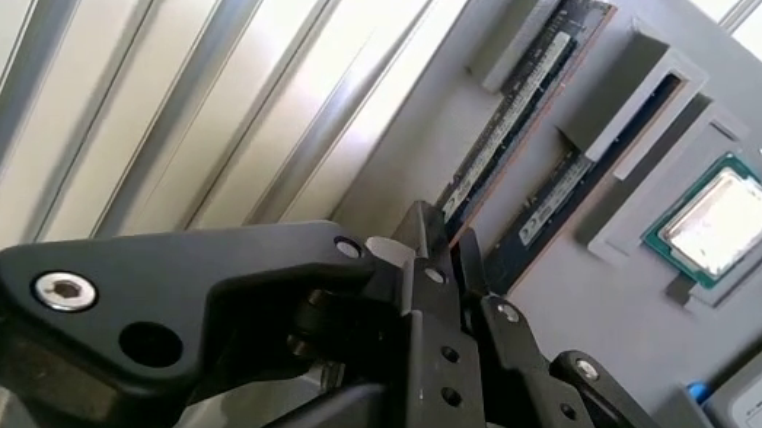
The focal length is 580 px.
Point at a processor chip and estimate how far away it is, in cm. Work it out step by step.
Location: (729, 208)
Edges: (677, 265), (761, 182)
Span in the image = sqrt((761 - 677)^2 + (265 - 182)^2) = 118 px
Real span ≈ 3.7 cm
Depth = focal length * real span / span in the image = 580 * 3.7 / 118 = 18.2 cm
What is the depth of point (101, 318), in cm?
6.5
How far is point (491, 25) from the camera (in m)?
0.17
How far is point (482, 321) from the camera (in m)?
0.12
